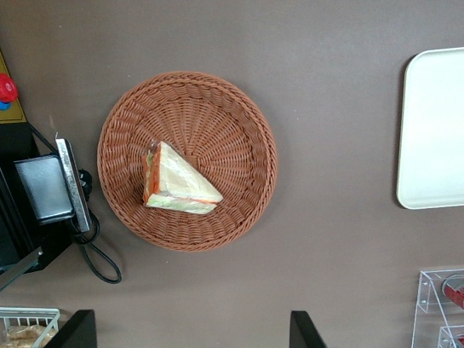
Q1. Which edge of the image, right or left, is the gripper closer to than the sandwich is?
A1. Right

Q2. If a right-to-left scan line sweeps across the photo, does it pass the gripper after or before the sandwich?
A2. Before

